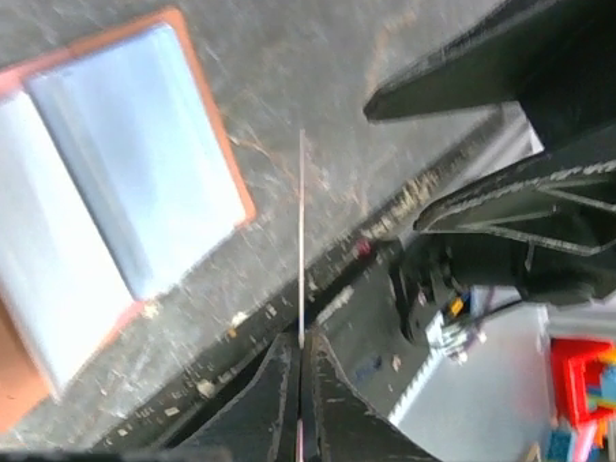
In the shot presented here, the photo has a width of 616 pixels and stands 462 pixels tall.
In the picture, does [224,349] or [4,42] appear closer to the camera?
[4,42]

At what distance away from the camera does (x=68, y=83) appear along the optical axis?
21.5 cm

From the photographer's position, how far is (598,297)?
1.387 feet

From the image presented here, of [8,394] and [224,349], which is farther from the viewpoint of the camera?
[224,349]

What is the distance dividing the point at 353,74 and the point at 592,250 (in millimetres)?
230

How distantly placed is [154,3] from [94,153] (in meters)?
0.08

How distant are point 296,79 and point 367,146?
0.09 metres

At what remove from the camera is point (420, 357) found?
47.2cm

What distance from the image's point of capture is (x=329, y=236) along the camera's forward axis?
375 millimetres

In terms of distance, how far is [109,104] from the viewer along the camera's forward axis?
9.04 inches

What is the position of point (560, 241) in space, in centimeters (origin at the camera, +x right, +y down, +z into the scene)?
(8.8, 0.4, 20.5)

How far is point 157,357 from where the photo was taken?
0.853 ft

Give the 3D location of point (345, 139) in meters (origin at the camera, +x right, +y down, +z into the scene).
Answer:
(0.024, -0.059, 0.389)

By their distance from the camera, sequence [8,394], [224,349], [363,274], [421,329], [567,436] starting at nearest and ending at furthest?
[8,394] → [224,349] → [363,274] → [421,329] → [567,436]

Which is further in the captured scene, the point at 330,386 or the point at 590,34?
the point at 590,34

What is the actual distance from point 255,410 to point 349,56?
1.102 feet

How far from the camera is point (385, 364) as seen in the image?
1.390 ft

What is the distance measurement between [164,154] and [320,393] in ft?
0.58

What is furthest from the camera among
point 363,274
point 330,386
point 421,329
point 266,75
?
point 421,329

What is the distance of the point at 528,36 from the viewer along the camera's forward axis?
19.6 centimetres

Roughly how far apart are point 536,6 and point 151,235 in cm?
16.5

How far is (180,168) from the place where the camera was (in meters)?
0.26

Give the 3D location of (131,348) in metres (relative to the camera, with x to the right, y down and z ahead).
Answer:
(-0.075, 0.050, 0.249)
